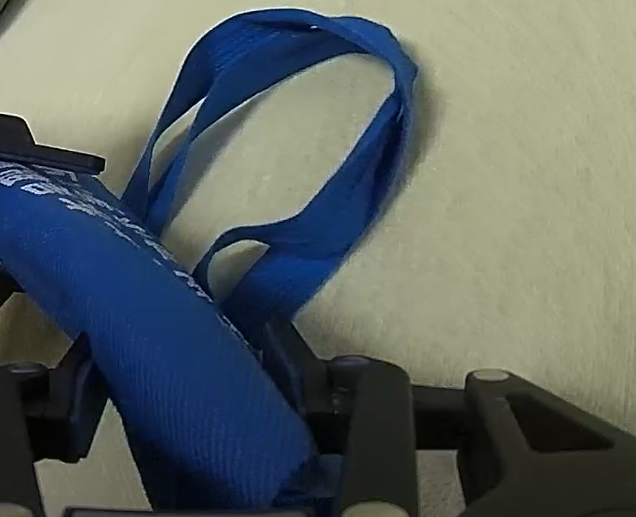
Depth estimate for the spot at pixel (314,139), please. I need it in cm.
Roughly 21.5 centimetres.
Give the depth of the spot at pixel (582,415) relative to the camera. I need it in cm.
Roughly 8.2 centimetres from the viewpoint.
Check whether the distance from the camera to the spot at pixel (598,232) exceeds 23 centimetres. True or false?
False.
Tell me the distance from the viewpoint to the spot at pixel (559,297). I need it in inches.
About 6.1 inches from the camera.
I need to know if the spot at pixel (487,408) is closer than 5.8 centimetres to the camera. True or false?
False.
